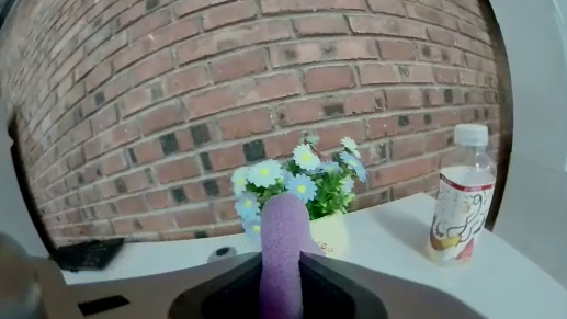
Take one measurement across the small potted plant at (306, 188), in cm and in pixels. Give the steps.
Real size ≈ 15.9 cm
Endpoints: (234, 173), (352, 199)
Size in pixels = √((352 - 234)² + (199 - 173)²) = 121 px
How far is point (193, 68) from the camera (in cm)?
27.8
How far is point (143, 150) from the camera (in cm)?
31.0
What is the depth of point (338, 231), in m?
0.23
